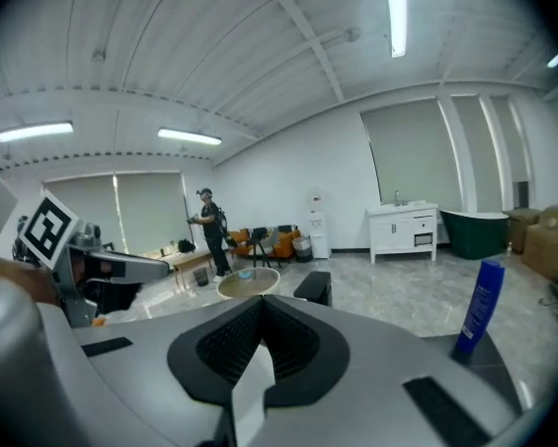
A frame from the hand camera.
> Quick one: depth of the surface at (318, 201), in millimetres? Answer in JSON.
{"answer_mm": 2513}
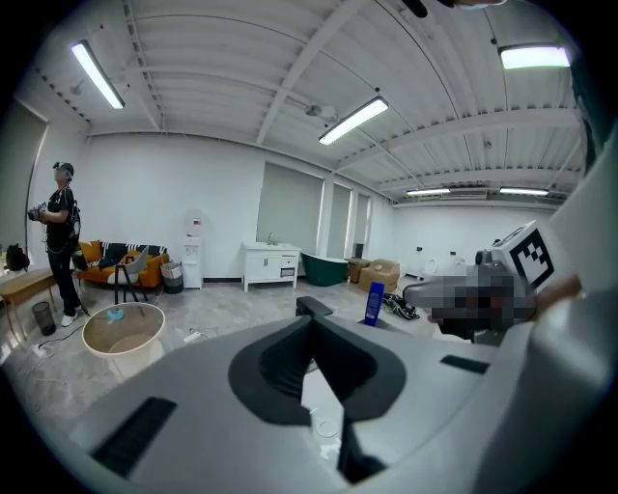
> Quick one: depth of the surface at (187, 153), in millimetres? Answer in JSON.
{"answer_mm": 1767}
